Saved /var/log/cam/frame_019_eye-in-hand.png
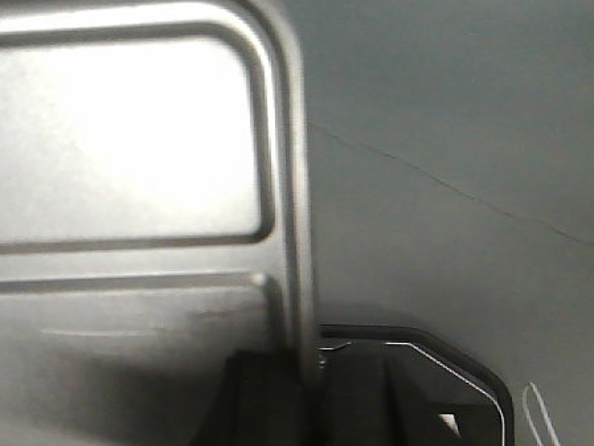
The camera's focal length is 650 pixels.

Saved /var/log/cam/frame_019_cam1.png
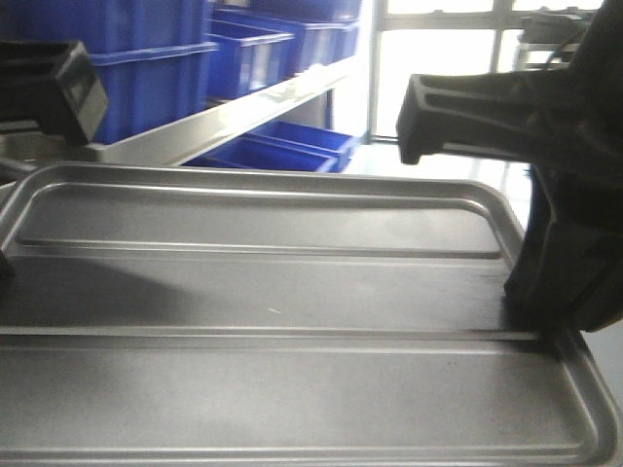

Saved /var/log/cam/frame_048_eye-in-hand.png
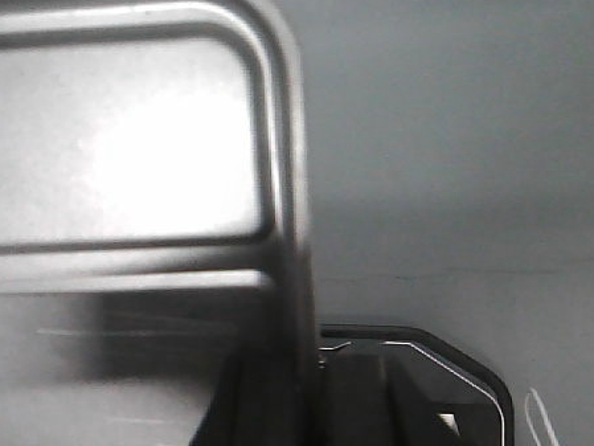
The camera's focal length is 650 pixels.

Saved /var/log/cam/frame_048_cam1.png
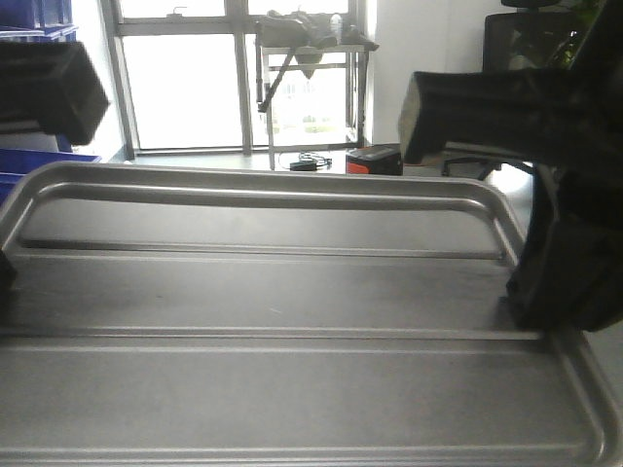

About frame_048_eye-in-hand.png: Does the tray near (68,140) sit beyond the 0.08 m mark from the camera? Yes.
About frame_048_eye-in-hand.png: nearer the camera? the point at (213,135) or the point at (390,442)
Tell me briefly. The point at (390,442) is nearer the lens.
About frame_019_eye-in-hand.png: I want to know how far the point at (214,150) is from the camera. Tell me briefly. I'd say 0.114 m.
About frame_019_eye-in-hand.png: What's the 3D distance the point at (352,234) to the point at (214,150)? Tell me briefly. Roughly 0.885 m in a straight line.
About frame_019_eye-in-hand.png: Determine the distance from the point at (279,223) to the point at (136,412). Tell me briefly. Around 0.043 m, point to point.
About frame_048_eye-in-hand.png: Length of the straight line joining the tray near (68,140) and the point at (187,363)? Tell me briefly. roughly 0.049 m
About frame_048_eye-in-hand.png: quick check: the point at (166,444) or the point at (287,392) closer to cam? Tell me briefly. The point at (287,392), I think.
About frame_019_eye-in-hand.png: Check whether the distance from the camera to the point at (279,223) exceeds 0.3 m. No.
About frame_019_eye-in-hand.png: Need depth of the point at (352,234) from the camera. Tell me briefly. The camera is 0.993 m from the point at (352,234).
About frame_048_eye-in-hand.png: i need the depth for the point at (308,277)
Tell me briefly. 0.124 m from the camera.
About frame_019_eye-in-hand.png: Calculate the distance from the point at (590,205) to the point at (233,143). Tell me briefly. Approximately 0.891 m.
